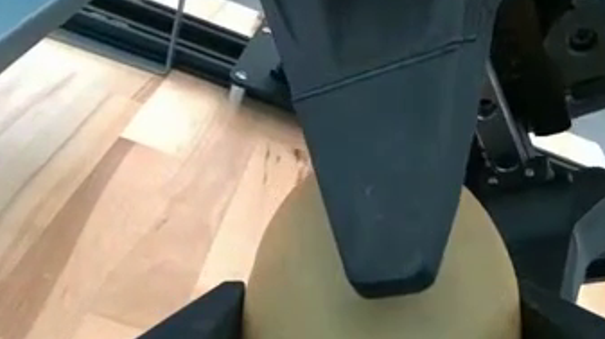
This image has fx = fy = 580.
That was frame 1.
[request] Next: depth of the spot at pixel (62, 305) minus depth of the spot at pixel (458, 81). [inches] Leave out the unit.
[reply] 8.6
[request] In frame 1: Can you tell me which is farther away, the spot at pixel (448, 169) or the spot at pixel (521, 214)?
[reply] spot at pixel (521, 214)
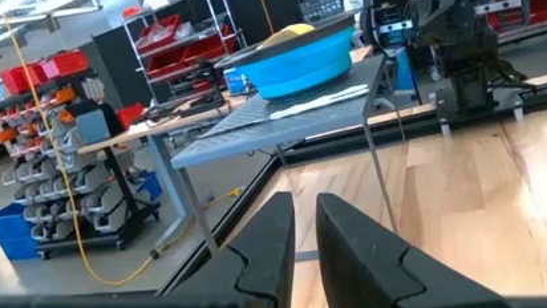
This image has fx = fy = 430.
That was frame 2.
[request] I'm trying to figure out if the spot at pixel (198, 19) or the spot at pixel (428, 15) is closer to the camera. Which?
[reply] spot at pixel (428, 15)
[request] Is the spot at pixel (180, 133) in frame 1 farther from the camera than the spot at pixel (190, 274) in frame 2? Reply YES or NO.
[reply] NO
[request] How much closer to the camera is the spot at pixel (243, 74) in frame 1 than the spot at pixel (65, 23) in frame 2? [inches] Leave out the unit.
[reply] 164.4
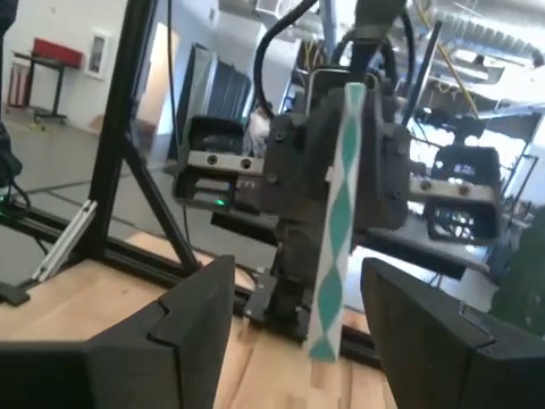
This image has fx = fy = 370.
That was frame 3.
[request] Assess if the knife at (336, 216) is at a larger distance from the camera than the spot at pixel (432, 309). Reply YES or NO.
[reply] YES
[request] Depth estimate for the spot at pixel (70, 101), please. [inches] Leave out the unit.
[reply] 195.0
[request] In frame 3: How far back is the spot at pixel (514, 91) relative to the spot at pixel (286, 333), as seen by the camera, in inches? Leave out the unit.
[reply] 130.9
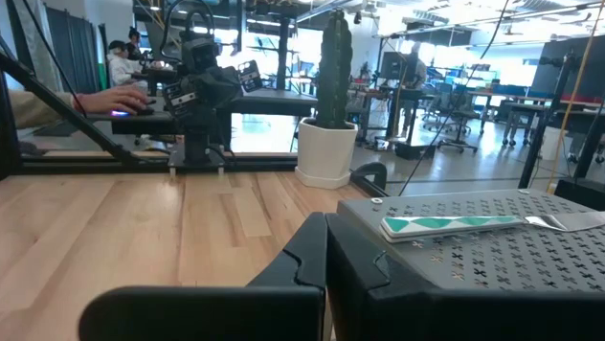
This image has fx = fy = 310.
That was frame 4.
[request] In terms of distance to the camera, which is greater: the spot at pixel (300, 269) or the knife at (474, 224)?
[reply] knife at (474, 224)
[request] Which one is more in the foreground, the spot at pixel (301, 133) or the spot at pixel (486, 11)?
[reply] spot at pixel (301, 133)
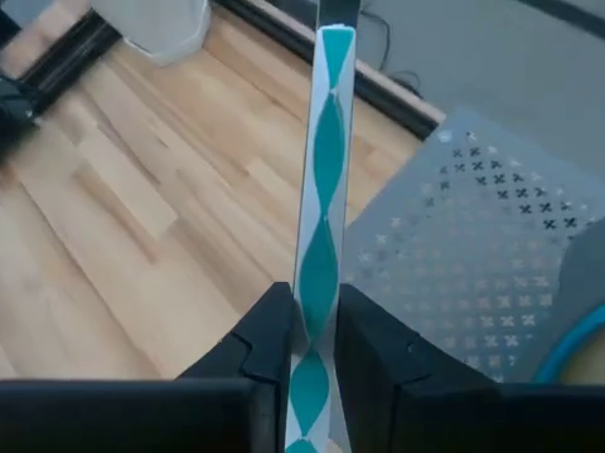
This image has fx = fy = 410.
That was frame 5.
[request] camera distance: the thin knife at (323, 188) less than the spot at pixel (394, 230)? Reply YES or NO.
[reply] YES
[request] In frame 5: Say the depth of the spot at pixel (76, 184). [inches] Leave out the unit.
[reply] 21.1
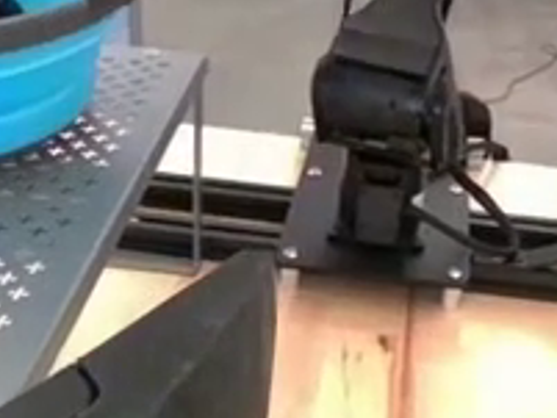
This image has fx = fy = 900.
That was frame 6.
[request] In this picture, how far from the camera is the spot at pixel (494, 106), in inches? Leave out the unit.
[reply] 105.9
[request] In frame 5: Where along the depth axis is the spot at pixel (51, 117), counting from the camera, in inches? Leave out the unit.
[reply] 23.1
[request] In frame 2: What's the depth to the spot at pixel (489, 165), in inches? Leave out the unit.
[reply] 21.8
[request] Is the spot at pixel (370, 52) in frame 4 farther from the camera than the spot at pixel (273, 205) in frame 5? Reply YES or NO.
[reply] YES
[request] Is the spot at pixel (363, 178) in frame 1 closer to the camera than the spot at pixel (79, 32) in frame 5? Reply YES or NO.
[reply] YES
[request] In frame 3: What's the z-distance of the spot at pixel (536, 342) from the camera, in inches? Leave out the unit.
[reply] 2.4
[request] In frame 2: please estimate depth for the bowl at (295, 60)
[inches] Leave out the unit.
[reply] 21.5
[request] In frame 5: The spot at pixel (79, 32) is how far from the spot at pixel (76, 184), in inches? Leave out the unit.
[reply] 9.9
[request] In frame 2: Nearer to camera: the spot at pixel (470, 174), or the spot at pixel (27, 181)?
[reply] spot at pixel (470, 174)
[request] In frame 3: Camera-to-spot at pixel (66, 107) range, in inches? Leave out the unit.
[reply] 195.2
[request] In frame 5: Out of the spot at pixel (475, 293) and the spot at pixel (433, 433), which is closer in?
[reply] spot at pixel (433, 433)
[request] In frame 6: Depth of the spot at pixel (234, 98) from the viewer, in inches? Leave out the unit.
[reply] 103.4
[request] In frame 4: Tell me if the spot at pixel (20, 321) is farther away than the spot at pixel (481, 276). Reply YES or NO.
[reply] YES
